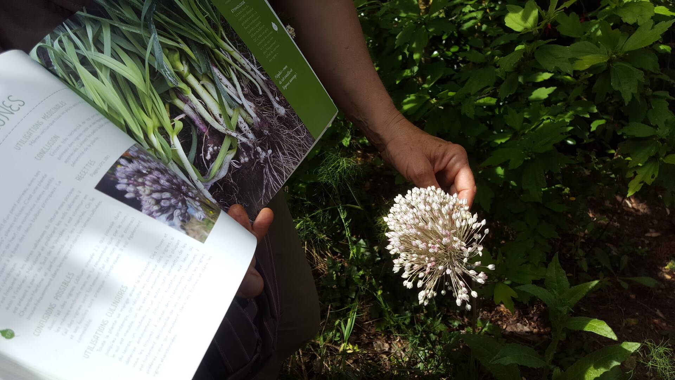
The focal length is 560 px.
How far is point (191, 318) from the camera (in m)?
0.313
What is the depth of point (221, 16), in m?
0.393
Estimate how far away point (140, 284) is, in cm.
30.8
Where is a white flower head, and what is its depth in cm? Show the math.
Location: (436, 242)
Edge pixels: (409, 190), (470, 309)
Span in pixels = sqrt((470 - 409)^2 + (309 - 190)^2) = 134 px
Real span ≈ 10.0 cm
Depth = focal length * real span / span in pixels = 560 * 10.0 / 134 = 41.8 cm
